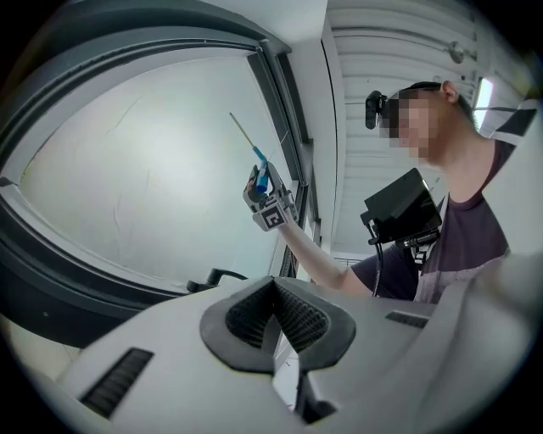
- closest to cam between pixel (310, 169) and pixel (194, 202)? Reply in plain English.
- Between pixel (310, 169) and pixel (194, 202), the one more in the foreground is pixel (194, 202).
- How much distance lies between pixel (194, 202) and pixel (300, 190), point to point? Reply in plain English.
- Going straight from pixel (194, 202) to pixel (300, 190) covers 70.8 cm.
- Please verify whether the lens is less than 40 cm from pixel (300, 190). Yes or no?
- no
- Let me check the distance from pixel (310, 169) to pixel (204, 174). Reply in plain English.
- A string stretched from pixel (310, 169) to pixel (204, 174) would measure 94.6 cm.
- Can you tell me whether pixel (204, 174) or pixel (347, 165) is closer to the camera? Reply in plain English.
- Comparing how far pixel (204, 174) and pixel (347, 165) are from the camera, the nearer is pixel (204, 174).
- I want to know how far pixel (344, 143) is from pixel (292, 213). Reply in plain English.
- Straight-line distance, pixel (344, 143) to pixel (292, 213): 142.5 cm.
- Camera distance of pixel (292, 213)? Reply in plain English.
- Pixel (292, 213) is at a depth of 37.6 cm.
